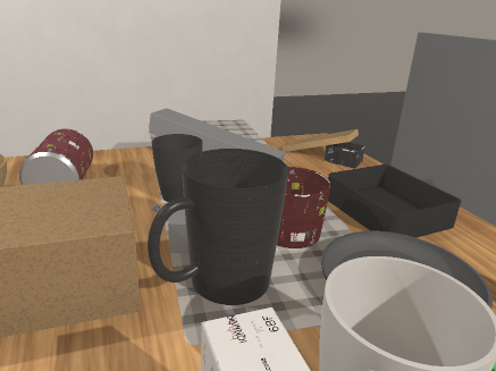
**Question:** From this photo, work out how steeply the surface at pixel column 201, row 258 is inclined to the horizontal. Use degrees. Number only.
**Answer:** 86

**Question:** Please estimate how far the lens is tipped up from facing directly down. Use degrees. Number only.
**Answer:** 65

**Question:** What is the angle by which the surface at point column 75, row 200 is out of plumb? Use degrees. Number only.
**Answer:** 90

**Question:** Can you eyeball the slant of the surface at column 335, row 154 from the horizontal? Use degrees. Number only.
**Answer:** 90

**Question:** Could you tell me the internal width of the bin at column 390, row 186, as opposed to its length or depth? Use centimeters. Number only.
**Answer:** 10.6

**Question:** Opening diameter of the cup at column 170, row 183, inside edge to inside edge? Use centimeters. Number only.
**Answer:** 6.4

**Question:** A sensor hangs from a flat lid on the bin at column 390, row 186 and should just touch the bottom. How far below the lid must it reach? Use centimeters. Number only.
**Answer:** 3.3

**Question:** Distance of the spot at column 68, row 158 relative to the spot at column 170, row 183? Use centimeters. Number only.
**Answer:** 13.5

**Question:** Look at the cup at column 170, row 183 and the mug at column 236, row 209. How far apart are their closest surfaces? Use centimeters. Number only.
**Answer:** 11.8

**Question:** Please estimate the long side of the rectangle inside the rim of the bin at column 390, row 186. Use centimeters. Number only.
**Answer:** 12.6

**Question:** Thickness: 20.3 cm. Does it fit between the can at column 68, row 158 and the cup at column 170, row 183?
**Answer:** no

